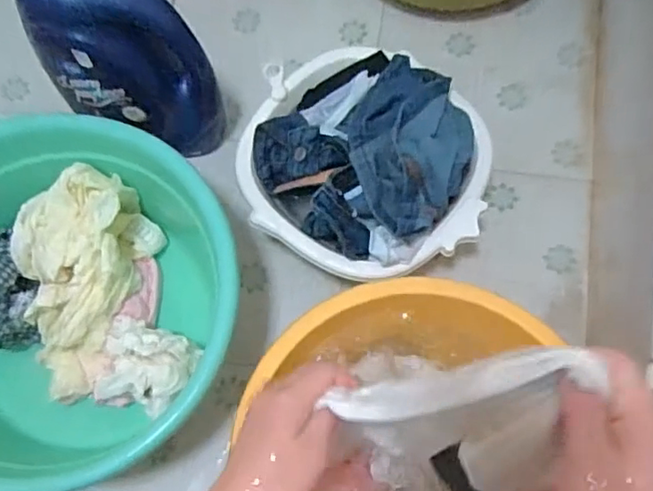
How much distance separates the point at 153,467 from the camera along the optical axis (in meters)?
0.616

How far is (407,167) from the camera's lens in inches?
23.08

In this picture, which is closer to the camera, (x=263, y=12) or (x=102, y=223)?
(x=102, y=223)

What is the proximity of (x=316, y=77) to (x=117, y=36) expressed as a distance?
227 millimetres

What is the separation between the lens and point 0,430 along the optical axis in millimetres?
614

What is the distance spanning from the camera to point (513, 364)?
1.066ft

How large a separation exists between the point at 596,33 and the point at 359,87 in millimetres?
406

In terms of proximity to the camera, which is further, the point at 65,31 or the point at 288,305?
the point at 288,305

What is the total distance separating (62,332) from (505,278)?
1.744 feet

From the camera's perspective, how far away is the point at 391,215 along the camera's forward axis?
596 mm

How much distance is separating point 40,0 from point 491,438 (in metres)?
0.564

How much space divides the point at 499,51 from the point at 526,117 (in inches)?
4.25

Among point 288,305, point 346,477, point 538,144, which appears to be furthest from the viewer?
point 538,144

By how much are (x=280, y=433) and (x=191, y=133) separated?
1.541ft

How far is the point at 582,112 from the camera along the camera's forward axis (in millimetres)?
809

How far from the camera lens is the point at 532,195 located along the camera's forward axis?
76.3cm

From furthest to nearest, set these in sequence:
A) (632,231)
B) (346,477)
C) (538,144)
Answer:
(538,144)
(632,231)
(346,477)

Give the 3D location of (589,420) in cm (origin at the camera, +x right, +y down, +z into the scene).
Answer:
(13.9, 9.4, 29.2)

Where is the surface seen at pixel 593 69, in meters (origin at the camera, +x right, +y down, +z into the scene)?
(0.365, -0.232, 0.830)

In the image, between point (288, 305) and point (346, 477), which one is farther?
point (288, 305)

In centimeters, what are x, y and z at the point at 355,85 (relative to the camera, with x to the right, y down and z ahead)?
(3.2, -17.2, 66.5)

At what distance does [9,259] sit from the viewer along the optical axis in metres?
0.631

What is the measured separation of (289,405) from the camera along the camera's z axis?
367mm
